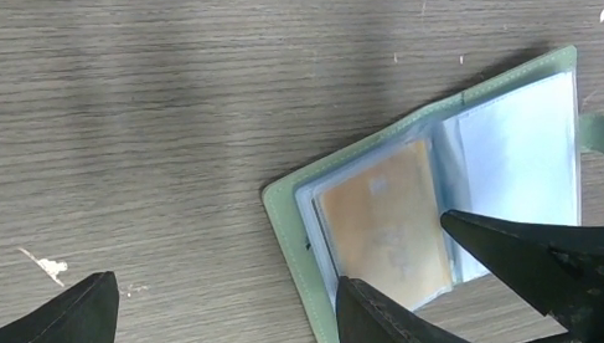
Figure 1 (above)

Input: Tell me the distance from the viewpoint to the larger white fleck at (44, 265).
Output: 19.9cm.
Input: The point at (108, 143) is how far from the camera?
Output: 19.6cm.
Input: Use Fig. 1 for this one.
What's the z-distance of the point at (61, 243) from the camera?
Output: 19.9cm.
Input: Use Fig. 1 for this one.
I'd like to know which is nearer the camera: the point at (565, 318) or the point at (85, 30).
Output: The point at (85, 30).
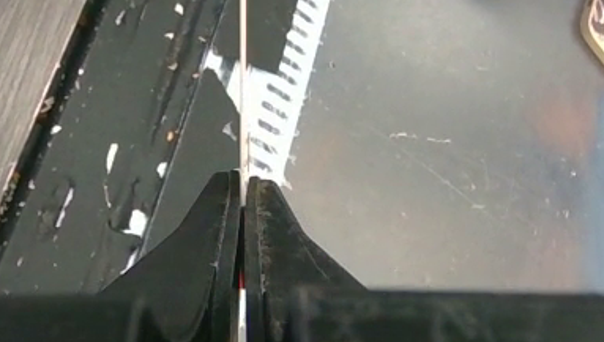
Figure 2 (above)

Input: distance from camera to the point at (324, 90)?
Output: 40.9cm.
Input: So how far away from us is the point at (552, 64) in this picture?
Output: 57.4cm.
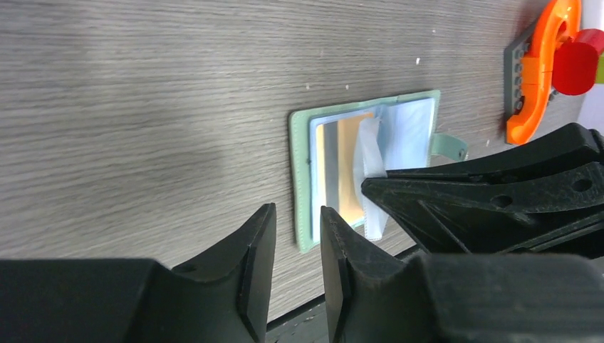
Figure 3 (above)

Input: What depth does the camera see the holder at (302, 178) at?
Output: 20.7cm.
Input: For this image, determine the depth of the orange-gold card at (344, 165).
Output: 23.0cm.
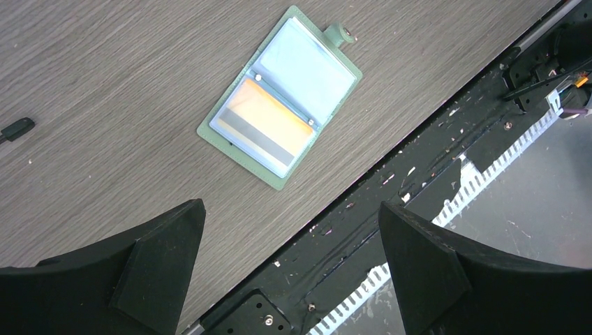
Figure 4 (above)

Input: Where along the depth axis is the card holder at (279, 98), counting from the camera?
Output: 30.4cm.
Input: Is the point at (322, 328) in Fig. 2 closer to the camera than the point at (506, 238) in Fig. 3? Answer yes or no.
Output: Yes.
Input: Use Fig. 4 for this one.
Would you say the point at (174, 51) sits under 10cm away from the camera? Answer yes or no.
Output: No.
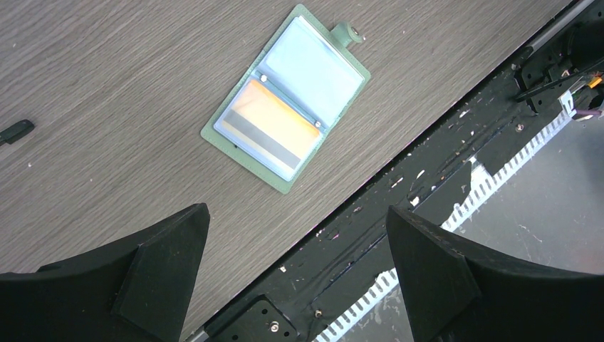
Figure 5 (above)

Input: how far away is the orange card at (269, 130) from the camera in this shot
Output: 30.2cm.
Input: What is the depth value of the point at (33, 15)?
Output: 24.1cm.
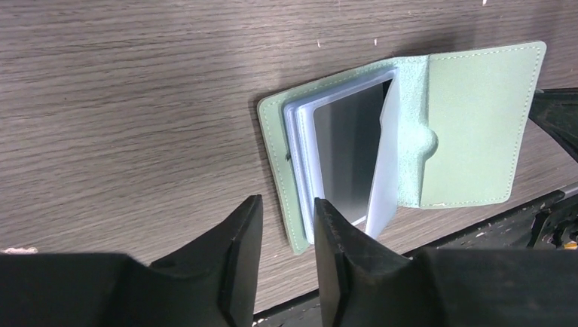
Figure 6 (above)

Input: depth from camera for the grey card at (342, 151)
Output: 18.2cm.
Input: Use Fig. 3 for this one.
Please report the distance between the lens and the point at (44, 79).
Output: 12.3cm.
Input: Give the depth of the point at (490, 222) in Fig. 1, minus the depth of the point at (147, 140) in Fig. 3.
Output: 8.7cm.
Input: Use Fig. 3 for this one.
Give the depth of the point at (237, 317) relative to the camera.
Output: 6.1cm.
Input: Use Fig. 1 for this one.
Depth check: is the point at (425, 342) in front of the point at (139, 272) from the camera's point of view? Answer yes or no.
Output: Yes.
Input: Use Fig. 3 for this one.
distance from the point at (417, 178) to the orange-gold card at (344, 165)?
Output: 5.4cm.
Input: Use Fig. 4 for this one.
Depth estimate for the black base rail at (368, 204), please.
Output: 36.2cm.
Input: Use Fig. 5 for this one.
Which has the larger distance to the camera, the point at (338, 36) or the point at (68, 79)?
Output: The point at (338, 36).
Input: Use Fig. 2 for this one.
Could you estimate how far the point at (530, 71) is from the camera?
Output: 55.2cm.
